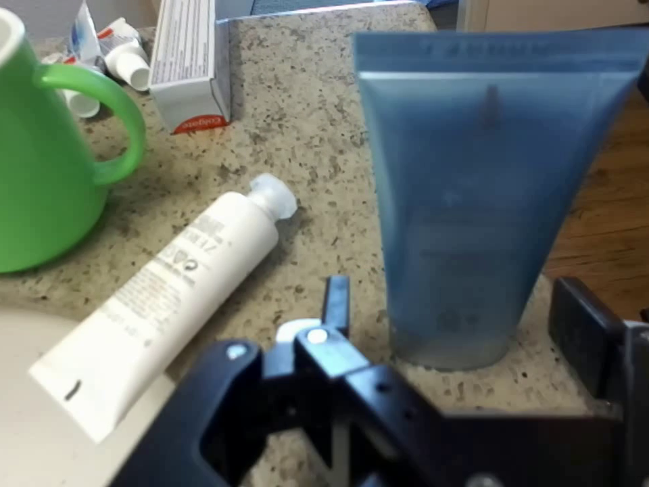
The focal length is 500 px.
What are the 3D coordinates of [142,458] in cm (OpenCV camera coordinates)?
(-3.0, 3.6, 8.5)

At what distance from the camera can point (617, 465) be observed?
73 millimetres

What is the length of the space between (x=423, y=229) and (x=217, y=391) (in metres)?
0.063

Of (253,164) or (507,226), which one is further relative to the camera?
(253,164)

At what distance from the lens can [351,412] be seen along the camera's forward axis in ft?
0.304

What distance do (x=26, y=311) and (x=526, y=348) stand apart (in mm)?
206

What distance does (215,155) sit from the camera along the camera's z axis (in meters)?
0.265

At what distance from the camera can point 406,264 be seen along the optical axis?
13.9 cm

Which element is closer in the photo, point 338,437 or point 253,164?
point 338,437

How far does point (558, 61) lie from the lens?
0.087 metres

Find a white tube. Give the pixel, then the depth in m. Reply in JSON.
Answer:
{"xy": [171, 291], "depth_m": 0.181}

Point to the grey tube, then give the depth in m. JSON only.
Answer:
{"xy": [470, 182], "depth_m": 0.112}

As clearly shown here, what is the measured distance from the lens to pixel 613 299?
3.880 feet

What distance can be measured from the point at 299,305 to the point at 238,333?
26 mm

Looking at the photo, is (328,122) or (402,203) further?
(328,122)

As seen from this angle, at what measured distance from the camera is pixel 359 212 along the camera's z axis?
228mm

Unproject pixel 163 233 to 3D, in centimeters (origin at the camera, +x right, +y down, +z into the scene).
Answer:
(-7.4, -0.5, 23.3)

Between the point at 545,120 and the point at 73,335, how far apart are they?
0.551 ft

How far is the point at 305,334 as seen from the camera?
12.1cm
